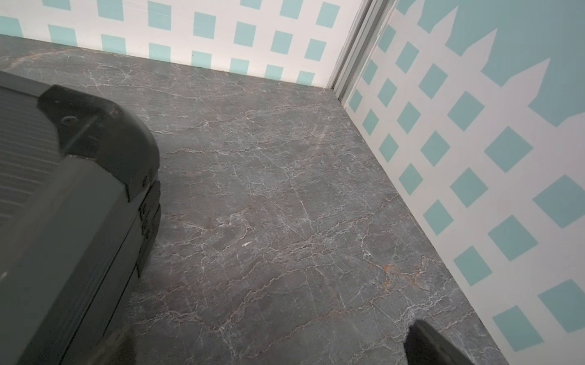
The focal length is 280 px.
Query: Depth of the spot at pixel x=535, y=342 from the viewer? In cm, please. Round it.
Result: 26 cm
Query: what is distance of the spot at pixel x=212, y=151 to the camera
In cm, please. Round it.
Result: 29 cm
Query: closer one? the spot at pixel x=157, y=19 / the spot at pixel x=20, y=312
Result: the spot at pixel x=20, y=312
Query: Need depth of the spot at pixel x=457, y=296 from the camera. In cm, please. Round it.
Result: 26 cm
